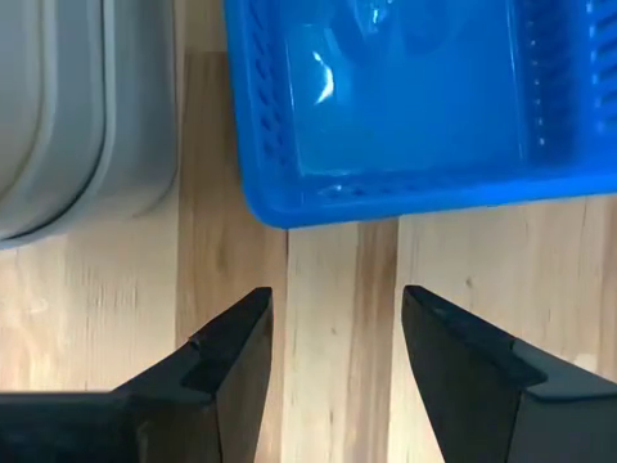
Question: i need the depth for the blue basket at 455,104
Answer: It's 6.6 inches away.

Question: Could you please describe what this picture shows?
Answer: The picture shows two dark gripper fingers over a wooden surface, with a blue plastic basket at the top and a rounded grey object at the upper left.

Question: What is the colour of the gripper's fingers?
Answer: The gripper's fingers are black.

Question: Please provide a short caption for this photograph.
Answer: Gripper above a wooden surface with containers

